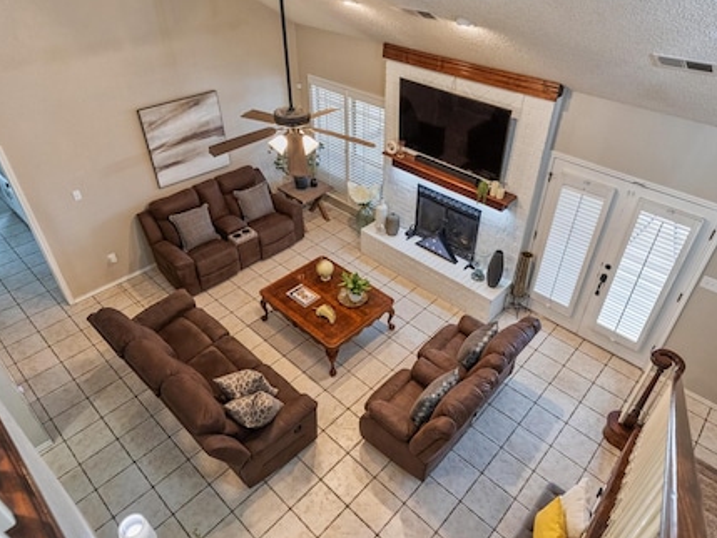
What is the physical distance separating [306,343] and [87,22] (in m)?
4.05

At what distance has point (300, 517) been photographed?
13.4ft

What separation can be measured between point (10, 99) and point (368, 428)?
4673mm

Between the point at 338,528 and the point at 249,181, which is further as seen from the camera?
the point at 249,181

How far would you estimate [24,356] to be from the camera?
217 inches

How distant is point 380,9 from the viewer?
169 inches

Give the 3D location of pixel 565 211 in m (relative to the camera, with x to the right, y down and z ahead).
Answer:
(2.21, -0.62, 5.08)

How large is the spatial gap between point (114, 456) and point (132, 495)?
460mm

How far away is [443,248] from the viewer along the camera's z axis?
622 centimetres

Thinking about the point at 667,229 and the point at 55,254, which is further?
the point at 55,254

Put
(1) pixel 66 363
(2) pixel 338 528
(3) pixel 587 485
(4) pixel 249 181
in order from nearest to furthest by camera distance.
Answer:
1. (3) pixel 587 485
2. (2) pixel 338 528
3. (1) pixel 66 363
4. (4) pixel 249 181

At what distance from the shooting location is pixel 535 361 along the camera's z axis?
5363mm

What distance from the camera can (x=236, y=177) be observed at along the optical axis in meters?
6.89

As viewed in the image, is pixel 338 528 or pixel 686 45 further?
pixel 338 528

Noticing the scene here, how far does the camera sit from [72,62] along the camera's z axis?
5.13 metres

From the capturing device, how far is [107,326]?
4538mm

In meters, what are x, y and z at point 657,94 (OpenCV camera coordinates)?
(2.30, -1.34, 3.60)

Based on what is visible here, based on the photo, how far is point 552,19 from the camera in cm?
298

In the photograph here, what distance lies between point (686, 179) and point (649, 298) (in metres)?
1.28

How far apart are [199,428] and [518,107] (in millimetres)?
4104

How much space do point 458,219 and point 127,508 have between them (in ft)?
14.5

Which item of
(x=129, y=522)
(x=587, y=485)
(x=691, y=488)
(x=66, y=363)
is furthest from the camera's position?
(x=66, y=363)

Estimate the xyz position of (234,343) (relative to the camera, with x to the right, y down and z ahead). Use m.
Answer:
(-1.21, 0.73, 4.98)
